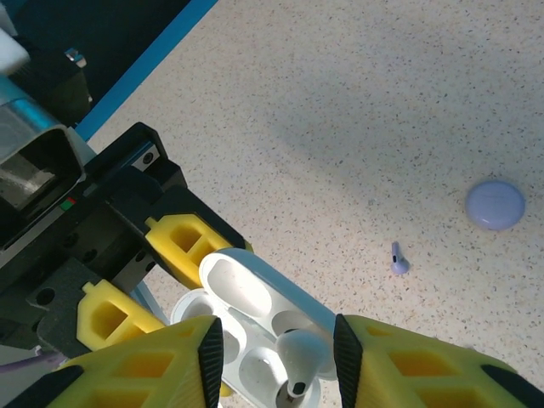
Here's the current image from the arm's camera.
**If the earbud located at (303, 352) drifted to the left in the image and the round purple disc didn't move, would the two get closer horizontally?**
no

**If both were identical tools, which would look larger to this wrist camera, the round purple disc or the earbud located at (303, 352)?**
the earbud

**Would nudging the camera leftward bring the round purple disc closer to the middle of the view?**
no

